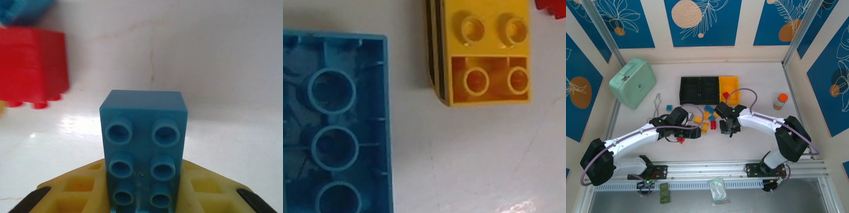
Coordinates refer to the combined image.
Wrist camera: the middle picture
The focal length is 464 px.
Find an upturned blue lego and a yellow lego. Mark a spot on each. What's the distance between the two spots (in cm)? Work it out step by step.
Upturned blue lego: pixel (331, 145), depth ≈ 13.3 cm
Yellow lego: pixel (480, 4), depth ≈ 15.0 cm
Difference across the image ≈ 6.3 cm
Depth difference = 15.0 - 13.3 = 1.7 cm
Straight-line distance = √(difference across the image² + depth difference²) = √(6.3² + 1.7²) = 6.5 cm
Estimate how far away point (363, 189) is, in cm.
14.0
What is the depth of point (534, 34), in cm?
18.3
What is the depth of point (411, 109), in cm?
16.3
